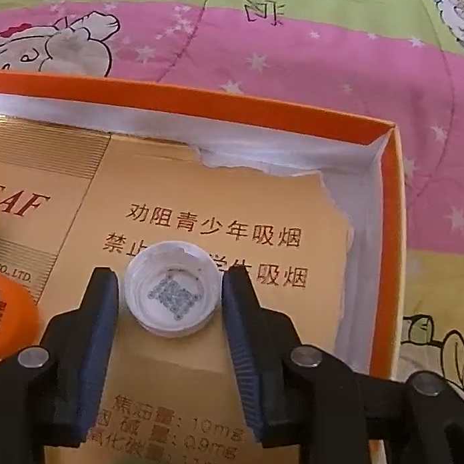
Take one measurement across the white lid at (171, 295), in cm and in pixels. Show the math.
Actual size ≈ 3.1 cm
Edges: (171, 241), (171, 336)
Apparent size = 336 − 241 = 95 px
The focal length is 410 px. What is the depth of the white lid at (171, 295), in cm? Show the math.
Depth = focal length × actual size / apparent size = 410 × 3.1 / 95 = 13.4 cm
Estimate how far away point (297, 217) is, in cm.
14.4
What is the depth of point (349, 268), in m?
0.130
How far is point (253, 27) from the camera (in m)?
0.214
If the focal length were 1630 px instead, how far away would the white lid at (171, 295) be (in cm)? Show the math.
Depth = focal length × actual size / apparent size = 1630 × 3.1 / 95 = 53.2 cm
